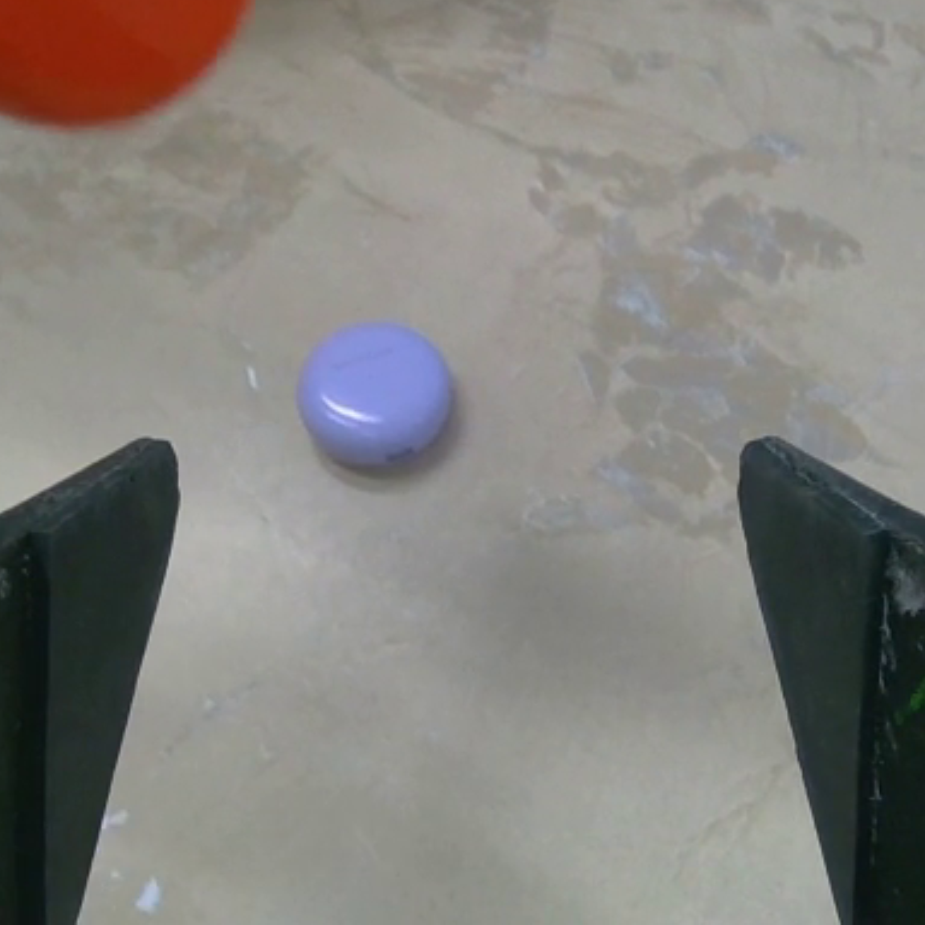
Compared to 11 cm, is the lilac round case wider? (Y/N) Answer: N
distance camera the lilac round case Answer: 30.0 cm
